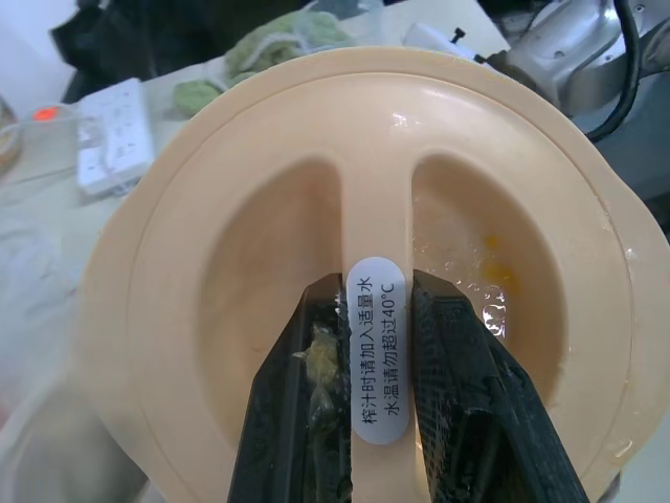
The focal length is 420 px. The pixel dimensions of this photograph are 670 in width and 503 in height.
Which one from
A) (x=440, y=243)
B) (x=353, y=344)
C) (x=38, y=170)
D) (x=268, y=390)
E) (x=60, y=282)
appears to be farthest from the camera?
(x=38, y=170)

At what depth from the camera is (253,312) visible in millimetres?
110

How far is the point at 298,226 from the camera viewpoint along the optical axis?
0.11 meters

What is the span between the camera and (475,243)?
110 mm

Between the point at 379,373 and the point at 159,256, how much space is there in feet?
0.19

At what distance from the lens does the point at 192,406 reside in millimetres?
93

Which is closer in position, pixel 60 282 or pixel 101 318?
pixel 101 318

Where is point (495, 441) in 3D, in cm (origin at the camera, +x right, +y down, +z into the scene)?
(2.4, 2.8, 5.9)

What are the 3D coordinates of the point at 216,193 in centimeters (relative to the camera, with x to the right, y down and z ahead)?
(-2.8, -1.4, 9.8)

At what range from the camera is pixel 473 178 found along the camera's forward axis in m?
0.10

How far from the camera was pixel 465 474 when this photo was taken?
6.3cm

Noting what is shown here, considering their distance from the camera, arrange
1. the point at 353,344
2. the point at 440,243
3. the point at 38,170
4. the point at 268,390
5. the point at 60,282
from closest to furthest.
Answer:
the point at 268,390 < the point at 353,344 < the point at 440,243 < the point at 60,282 < the point at 38,170

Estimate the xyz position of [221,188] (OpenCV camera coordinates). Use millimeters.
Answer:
(-27, -15, 98)

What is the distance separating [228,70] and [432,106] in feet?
1.67

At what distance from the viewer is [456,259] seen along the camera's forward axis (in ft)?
0.36

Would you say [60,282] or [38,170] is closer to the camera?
[60,282]

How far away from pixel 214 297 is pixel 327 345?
41 mm

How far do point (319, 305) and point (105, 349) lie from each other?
0.05 m

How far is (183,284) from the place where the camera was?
0.10 meters

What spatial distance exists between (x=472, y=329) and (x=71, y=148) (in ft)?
1.99

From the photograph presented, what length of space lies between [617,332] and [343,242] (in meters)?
0.07

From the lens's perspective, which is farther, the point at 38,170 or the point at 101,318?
the point at 38,170

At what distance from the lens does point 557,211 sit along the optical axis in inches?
3.89
